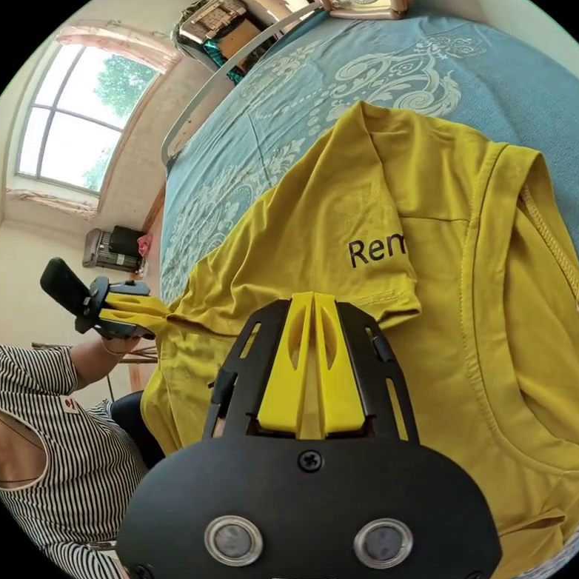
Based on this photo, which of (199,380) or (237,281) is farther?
(199,380)

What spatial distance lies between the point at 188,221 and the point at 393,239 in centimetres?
52.2

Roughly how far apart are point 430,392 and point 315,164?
10.55 inches

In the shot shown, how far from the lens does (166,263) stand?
56.9 centimetres

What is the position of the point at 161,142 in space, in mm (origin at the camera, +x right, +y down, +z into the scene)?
(-2063, -2294, 2469)

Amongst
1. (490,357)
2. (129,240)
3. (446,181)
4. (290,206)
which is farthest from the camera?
(129,240)

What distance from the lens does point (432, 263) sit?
144 millimetres

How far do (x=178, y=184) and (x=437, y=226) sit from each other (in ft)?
2.655

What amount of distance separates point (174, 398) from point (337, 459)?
0.512 meters

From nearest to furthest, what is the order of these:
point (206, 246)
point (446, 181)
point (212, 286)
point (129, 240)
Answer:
point (446, 181)
point (212, 286)
point (206, 246)
point (129, 240)

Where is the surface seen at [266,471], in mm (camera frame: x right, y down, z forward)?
(-7, 46, 41)

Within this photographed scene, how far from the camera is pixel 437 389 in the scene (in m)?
0.129

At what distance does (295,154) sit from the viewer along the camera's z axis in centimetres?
29.5

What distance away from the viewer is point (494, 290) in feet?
0.361

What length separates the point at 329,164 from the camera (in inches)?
8.26

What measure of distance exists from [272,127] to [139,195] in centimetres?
408.7

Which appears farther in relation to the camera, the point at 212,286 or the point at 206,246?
the point at 206,246

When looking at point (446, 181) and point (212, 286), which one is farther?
point (212, 286)

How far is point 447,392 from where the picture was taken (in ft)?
0.403

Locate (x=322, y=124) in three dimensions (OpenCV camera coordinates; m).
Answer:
(0.045, -0.265, 0.271)

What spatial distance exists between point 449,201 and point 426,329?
0.116 metres

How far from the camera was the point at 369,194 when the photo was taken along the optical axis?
0.189 metres

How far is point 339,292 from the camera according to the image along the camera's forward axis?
0.648 ft
